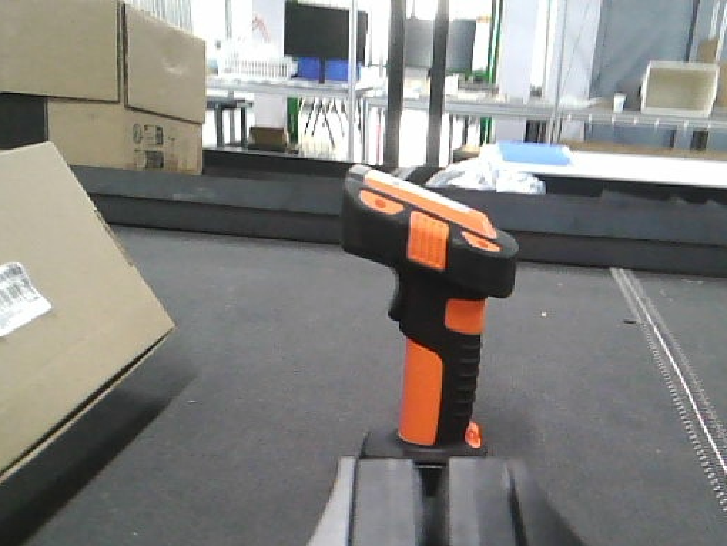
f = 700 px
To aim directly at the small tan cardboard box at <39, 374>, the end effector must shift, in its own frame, down.
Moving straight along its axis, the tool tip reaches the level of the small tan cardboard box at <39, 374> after 26.8 centimetres.
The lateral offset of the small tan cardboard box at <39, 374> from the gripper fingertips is 22.0 centimetres left.
